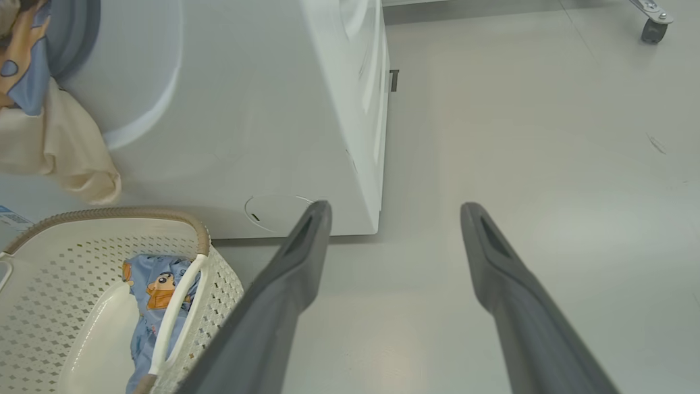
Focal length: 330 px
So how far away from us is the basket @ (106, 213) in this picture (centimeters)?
The camera is 40.7 centimeters from the basket @ (106, 213).
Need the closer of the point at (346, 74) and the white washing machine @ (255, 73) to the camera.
The white washing machine @ (255, 73), it seems.
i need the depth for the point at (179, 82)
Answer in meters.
That's 0.269 meters.
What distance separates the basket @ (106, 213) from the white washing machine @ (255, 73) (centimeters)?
About 28.2 centimeters apart.
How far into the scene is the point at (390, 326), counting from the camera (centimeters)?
The point at (390, 326) sits about 40.3 centimeters away.
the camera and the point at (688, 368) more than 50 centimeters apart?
no
